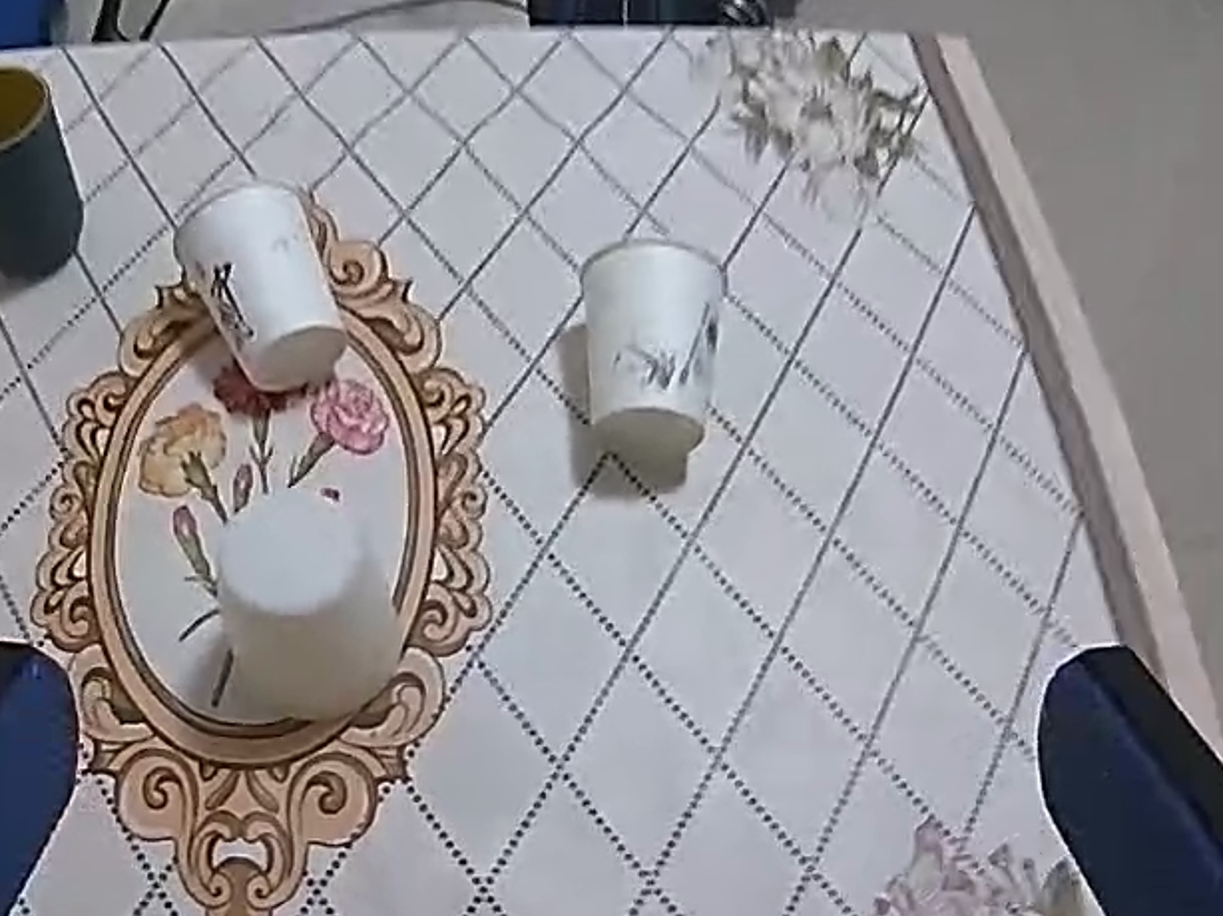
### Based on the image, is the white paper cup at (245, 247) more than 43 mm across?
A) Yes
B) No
A)

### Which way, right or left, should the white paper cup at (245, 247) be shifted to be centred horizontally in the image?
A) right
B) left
A)

